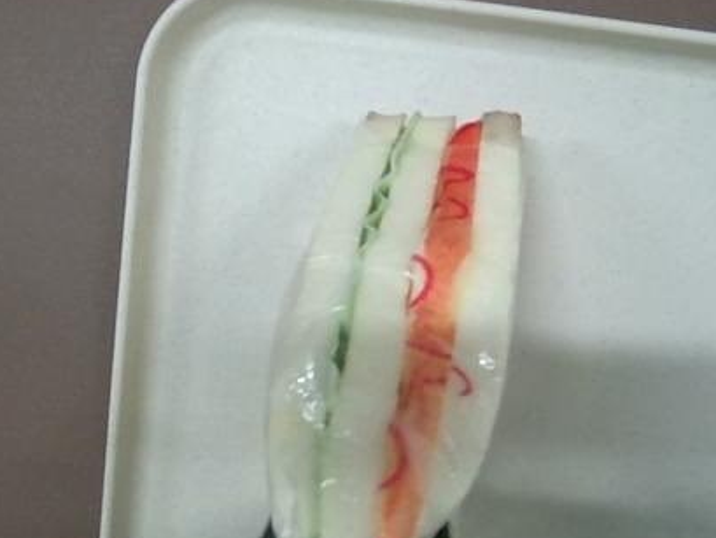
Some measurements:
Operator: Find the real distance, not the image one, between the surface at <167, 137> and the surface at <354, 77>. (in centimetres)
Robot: 6.2 centimeters
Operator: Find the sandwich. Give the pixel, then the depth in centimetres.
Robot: <396, 365>, 13.3 centimeters
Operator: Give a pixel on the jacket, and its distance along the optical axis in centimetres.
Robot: not in view
